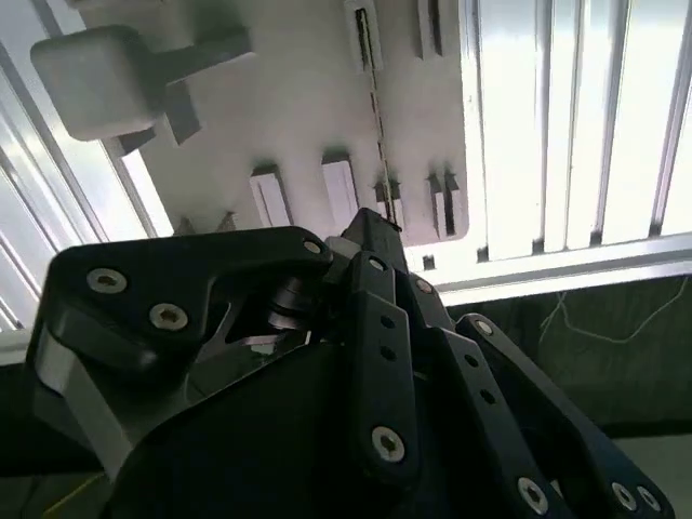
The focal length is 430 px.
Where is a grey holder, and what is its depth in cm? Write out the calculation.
Location: (106, 83)
Endpoints: (140, 35), (149, 128)
Span in the image = √((149 - 140)² + (128 - 35)²) = 93 px
Real span ≈ 2.8 cm
Depth = focal length × real span / span in the image = 430 × 2.8 / 93 = 12.9 cm
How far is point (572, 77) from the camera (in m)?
0.25
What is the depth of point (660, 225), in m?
0.30
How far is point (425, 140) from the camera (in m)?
0.27
